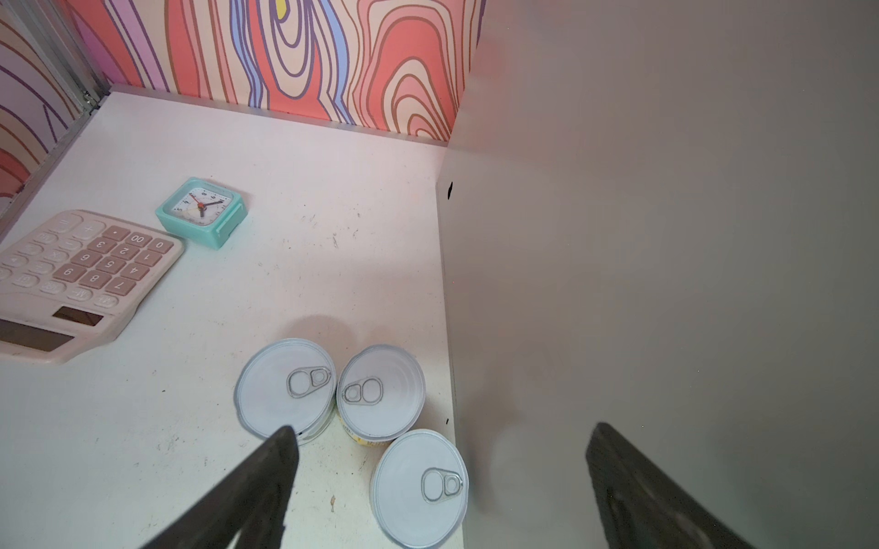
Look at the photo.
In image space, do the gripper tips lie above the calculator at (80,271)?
No.

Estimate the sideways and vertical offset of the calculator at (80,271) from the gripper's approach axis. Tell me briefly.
The gripper should go 333 mm left and 42 mm down.

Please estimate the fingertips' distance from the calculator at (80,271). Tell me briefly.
Around 389 mm to the calculator at (80,271).

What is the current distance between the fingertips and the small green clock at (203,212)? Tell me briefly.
approx 380 mm

